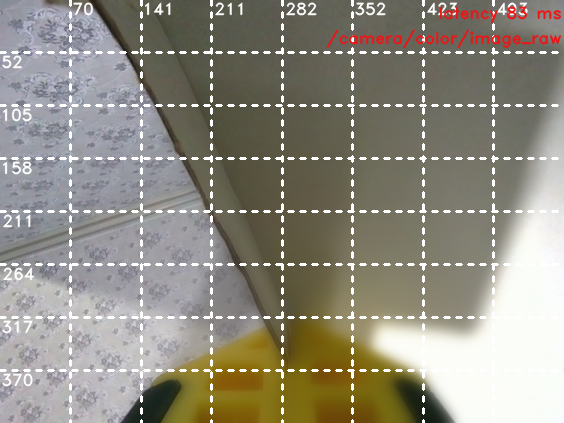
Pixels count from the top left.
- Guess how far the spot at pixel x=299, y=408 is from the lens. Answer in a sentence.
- I'd estimate 5.6 cm.
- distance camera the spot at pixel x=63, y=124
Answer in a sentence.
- It's roughly 45.6 cm from the lens.
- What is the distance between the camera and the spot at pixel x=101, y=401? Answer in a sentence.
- The depth is 67.5 cm.
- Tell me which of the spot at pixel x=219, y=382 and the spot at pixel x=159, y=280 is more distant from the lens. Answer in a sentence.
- I'd go with the spot at pixel x=159, y=280.
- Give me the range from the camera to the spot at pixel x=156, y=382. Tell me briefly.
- Somewhere near 6.4 cm.
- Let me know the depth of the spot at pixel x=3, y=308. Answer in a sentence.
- It's 74.9 cm away.
